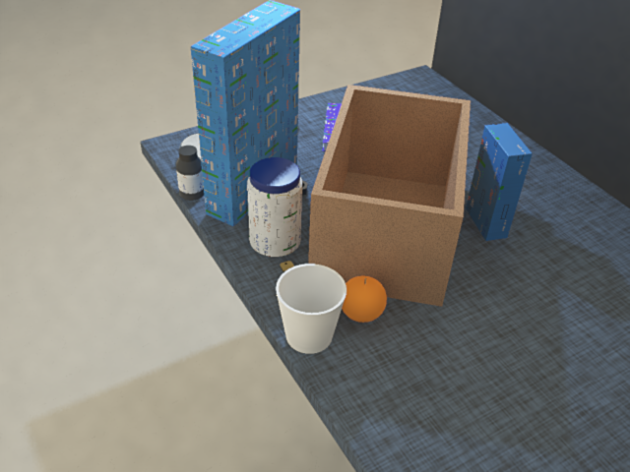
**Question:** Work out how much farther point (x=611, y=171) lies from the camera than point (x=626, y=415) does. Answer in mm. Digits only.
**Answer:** 358

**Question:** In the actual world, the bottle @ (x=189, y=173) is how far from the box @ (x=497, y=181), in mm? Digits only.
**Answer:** 490

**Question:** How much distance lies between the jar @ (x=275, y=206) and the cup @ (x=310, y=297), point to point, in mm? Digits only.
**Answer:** 143

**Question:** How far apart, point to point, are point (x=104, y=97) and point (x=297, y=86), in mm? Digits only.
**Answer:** 1894

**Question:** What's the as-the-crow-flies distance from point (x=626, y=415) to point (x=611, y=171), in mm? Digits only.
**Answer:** 514

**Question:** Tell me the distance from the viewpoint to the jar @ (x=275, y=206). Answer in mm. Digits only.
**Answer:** 985

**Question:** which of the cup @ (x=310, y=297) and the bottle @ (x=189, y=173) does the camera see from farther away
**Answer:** bottle

